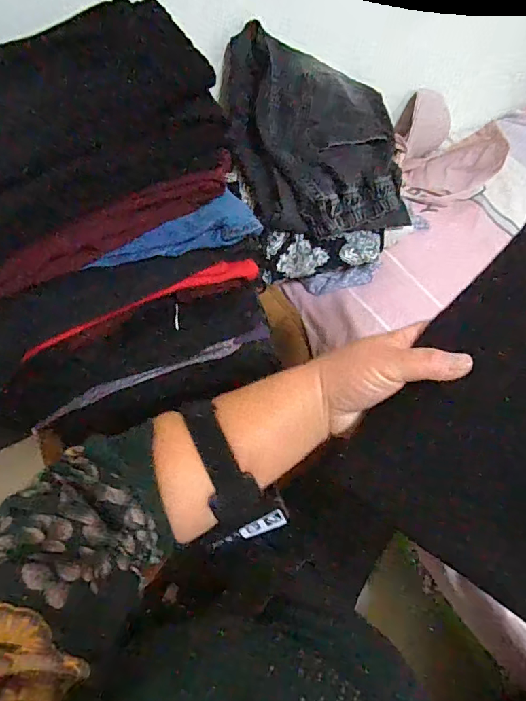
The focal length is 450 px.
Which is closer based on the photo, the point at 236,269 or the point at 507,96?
the point at 236,269

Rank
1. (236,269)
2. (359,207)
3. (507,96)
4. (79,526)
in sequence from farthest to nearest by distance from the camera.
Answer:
(507,96) > (359,207) > (236,269) > (79,526)

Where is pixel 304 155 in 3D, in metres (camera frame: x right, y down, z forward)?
(0.061, -0.287, 0.667)

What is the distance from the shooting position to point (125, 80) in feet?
1.532

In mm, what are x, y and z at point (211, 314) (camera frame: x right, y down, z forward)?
(-62, -43, 538)

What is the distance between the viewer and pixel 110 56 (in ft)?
1.512

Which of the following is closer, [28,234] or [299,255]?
[28,234]

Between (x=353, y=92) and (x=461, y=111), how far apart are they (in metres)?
0.408

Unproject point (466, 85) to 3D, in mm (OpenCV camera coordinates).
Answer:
(449, -586, 998)

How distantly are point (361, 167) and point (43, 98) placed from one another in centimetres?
43.0

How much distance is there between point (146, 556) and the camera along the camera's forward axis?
281 mm

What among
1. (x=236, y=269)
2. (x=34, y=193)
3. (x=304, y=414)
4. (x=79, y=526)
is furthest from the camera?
(x=236, y=269)

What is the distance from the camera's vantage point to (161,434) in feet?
0.954

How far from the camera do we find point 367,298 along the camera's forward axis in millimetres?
754

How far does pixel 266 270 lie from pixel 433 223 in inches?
14.25

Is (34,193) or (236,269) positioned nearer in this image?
(34,193)

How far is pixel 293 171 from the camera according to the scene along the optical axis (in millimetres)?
658

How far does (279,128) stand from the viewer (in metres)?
0.670

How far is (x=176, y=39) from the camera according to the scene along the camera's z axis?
46.3 centimetres

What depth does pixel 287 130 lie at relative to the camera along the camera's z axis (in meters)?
0.675

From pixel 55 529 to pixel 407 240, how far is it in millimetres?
760

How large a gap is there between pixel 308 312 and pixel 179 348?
275 millimetres

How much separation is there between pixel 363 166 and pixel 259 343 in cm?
32.0
